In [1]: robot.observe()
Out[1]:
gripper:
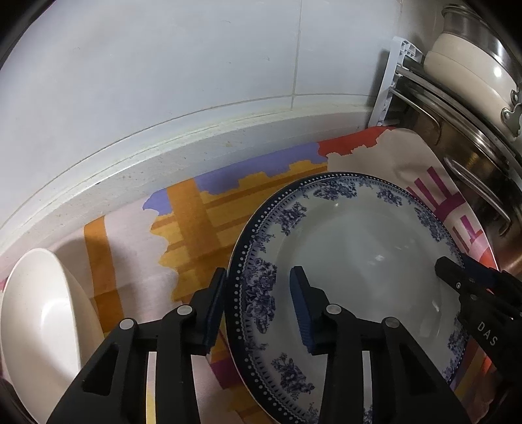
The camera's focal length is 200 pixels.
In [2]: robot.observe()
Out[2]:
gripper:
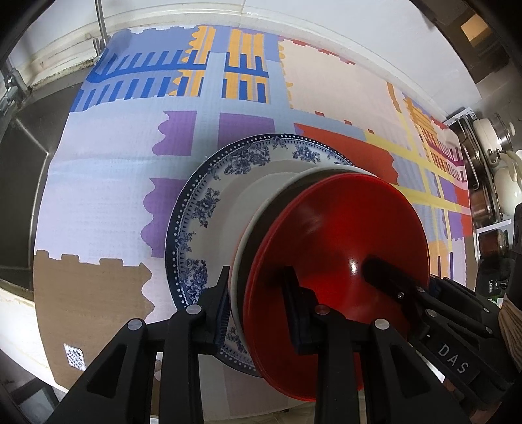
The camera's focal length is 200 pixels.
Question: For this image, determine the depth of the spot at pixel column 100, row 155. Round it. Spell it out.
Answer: fifteen centimetres

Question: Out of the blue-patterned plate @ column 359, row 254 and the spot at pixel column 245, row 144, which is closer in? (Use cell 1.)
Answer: the blue-patterned plate @ column 359, row 254

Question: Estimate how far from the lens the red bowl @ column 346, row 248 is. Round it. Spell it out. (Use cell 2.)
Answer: thirteen centimetres

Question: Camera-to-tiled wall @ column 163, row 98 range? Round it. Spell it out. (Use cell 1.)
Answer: twelve centimetres

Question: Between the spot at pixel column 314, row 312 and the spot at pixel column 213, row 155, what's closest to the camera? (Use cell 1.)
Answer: the spot at pixel column 314, row 312

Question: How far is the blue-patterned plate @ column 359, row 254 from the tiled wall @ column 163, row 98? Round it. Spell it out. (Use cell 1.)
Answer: nineteen centimetres

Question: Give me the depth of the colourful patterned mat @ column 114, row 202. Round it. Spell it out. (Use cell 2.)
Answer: fifteen centimetres

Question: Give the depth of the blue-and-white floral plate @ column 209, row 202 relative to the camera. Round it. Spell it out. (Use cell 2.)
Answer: fifteen centimetres

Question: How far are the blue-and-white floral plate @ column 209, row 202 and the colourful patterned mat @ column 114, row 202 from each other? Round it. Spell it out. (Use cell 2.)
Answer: nine centimetres

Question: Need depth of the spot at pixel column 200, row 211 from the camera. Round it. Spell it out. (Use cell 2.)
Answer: fourteen centimetres

